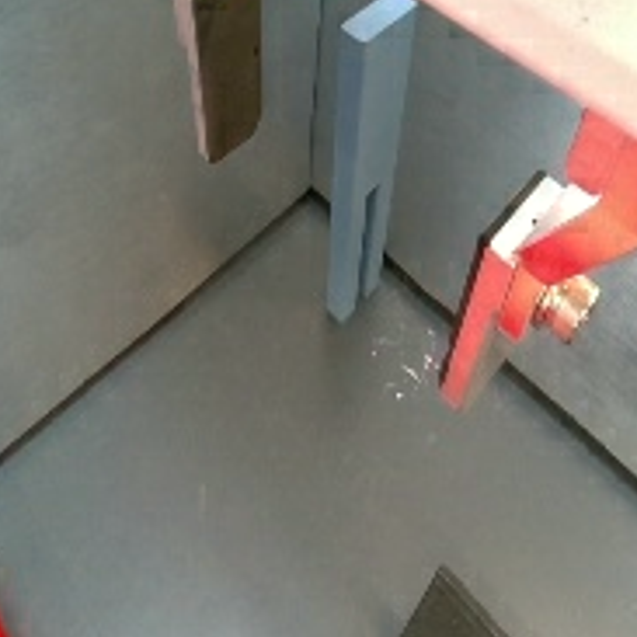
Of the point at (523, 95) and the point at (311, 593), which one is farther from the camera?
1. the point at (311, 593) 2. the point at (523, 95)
2.

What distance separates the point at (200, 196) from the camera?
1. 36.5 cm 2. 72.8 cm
1.

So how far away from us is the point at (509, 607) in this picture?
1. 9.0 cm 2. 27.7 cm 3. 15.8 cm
2.

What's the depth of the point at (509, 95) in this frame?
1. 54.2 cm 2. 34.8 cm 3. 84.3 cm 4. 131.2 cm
2.

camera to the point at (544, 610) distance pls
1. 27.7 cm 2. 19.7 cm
1.

